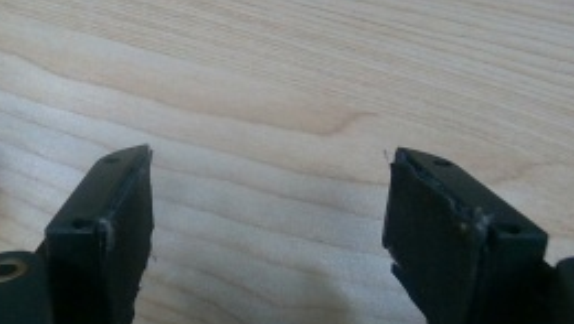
Query: which is nearer, the spot at pixel (316, 142) or the spot at pixel (7, 267)
Result: the spot at pixel (7, 267)
Query: which is nearer, the spot at pixel (411, 20) or the spot at pixel (550, 258)
Result: the spot at pixel (550, 258)
Query: which is nearer, the spot at pixel (206, 71) or the spot at pixel (413, 285)
Result: the spot at pixel (413, 285)
Query: Along the viewing direction, how far away is the spot at pixel (458, 3)?
Result: 19.2 centimetres
Query: Taking depth into account, what's the distance between the spot at pixel (7, 267) and the spot at pixel (458, 3)?
Result: 18.1 centimetres
Query: How much is the distance from the spot at pixel (550, 258) to the spot at pixel (411, 20)?
Result: 9.2 centimetres
Query: Work out how far the spot at pixel (206, 71) is from the spot at pixel (413, 285).
Result: 9.6 centimetres
